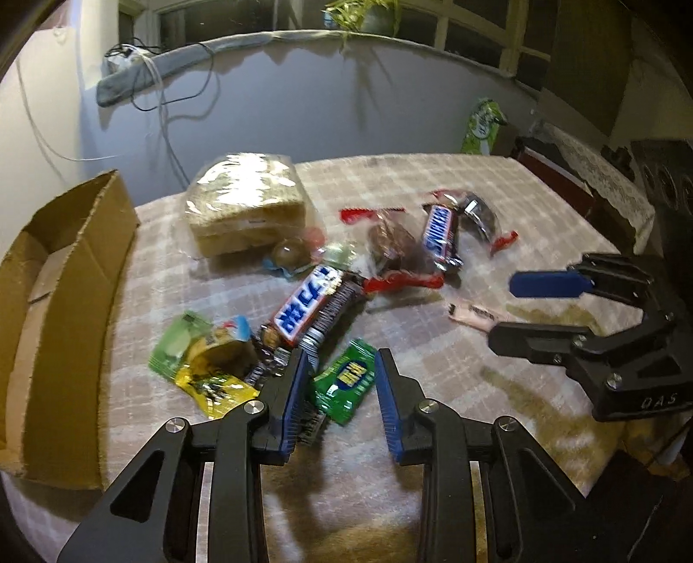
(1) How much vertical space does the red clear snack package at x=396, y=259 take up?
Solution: I'd say 29 mm.
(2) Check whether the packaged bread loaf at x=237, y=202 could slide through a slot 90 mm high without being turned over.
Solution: yes
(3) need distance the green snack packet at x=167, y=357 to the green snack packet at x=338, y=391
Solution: Estimated: 101 mm.
